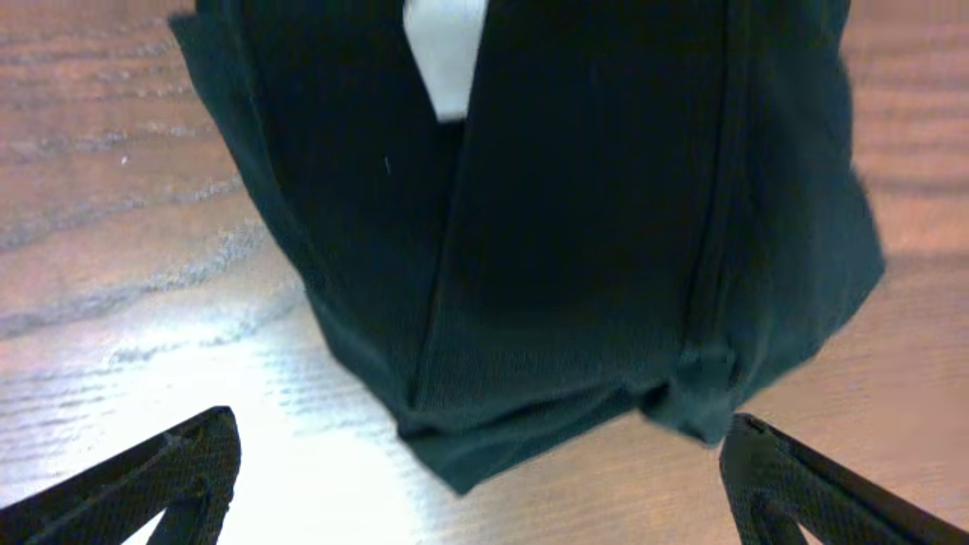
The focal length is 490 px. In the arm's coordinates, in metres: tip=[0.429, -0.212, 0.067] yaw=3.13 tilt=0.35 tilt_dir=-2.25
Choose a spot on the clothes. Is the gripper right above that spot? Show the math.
Clothes: at (576, 227)
Spot straight below the gripper: (455, 395)
Error right in the picture ≈ 0.029 m
Error up in the picture ≈ 0.040 m
Picture right, in the arm's axes = (cos(yaw), sin(yaw)) = (cos(3.13), sin(3.13)) = (-1.000, 0.012)
Picture up, in the arm's axes = (-sin(yaw), cos(yaw)) = (-0.012, -1.000)
Move = error right * picture right + error up * picture up = 0.029 * (-1.000, 0.012) + 0.040 * (-0.012, -1.000) = (-0.029, -0.040) m
Goal = tip + move = (0.429, -0.212) + (-0.029, -0.040) = (0.400, -0.252) m
Length of the move = sqrt((-0.029)^2 + (-0.040)^2) = 0.049 m
Lined up (within 0.02 m)? 0.049 >= 0.02, so no
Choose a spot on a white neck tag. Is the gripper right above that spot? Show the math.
White neck tag: at (444, 53)
Spot straight below the gripper: (455, 395)
Error right in the picture ≈ -0.002 m
Error up in the picture ≈ 0.079 m
Picture right, in the arm's axes = (cos(yaw), sin(yaw)) = (cos(3.13), sin(3.13)) = (-1.000, 0.012)
Picture up, in the arm's axes = (-sin(yaw), cos(yaw)) = (-0.012, -1.000)
Move = error right * picture right + error up * picture up = -0.002 * (-1.000, 0.012) + 0.079 * (-0.012, -1.000) = (0.001, -0.079) m
Goal = tip + move = (0.429, -0.212) + (0.001, -0.079) = (0.430, -0.291) m
Length of the move = sqrt(0.001^2 + (-0.079)^2) = 0.079 m
Lined up (within 0.02 m)? 0.079 >= 0.02, so no
